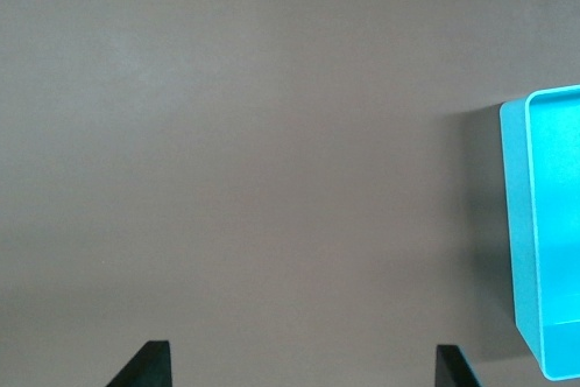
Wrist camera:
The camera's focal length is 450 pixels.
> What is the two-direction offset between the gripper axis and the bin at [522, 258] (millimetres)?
234 mm to the right, then 66 mm down
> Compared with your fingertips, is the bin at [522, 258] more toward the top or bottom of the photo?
top
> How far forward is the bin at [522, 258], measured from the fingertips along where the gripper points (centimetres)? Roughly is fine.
36 cm
